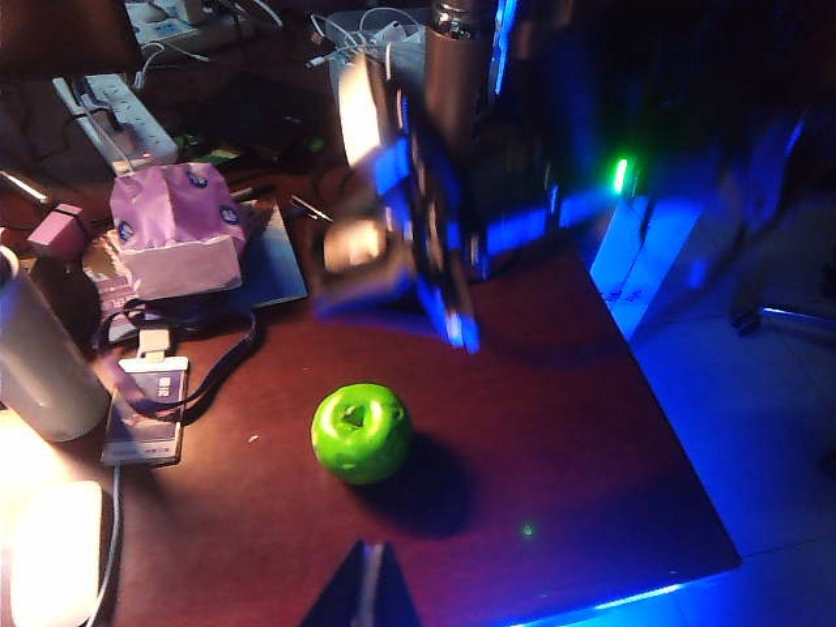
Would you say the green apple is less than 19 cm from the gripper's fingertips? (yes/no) no
